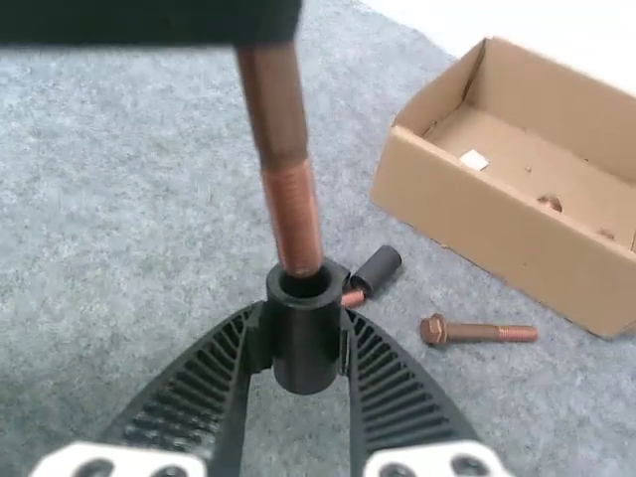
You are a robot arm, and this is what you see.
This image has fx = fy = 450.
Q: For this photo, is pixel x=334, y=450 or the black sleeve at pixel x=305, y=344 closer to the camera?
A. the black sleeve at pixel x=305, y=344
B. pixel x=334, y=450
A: A
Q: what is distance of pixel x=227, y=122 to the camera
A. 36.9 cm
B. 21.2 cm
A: A
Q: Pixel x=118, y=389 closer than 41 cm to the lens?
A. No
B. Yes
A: B
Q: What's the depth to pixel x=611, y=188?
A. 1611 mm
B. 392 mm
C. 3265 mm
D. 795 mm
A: B
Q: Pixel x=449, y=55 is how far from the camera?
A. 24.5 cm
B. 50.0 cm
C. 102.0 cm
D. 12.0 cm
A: B
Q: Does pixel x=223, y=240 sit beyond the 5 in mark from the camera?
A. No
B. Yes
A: B
